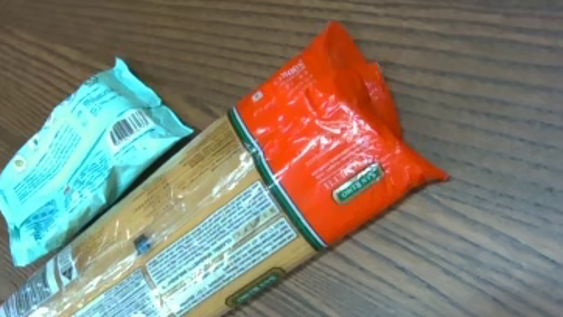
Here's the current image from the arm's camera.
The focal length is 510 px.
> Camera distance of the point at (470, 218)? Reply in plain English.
The z-distance from the camera to the point at (470, 218) is 23.1 centimetres.
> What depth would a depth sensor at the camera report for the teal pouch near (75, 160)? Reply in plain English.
By my estimate, the teal pouch near (75, 160) is 30.0 centimetres from the camera.
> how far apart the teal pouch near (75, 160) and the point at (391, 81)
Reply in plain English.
In the real scene, the teal pouch near (75, 160) and the point at (391, 81) are separated by 18.9 centimetres, point to point.
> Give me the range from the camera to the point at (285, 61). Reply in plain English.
In this image, the depth of the point at (285, 61) is roughly 29.0 centimetres.
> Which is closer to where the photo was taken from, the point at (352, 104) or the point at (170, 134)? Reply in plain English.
Comparing how far the point at (352, 104) and the point at (170, 134) are from the camera, the nearer is the point at (352, 104).
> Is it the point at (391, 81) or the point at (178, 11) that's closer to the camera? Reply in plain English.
Of the point at (391, 81) and the point at (178, 11), nearest the camera position is the point at (391, 81).
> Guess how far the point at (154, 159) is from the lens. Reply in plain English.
By my estimate, the point at (154, 159) is 28.8 centimetres from the camera.
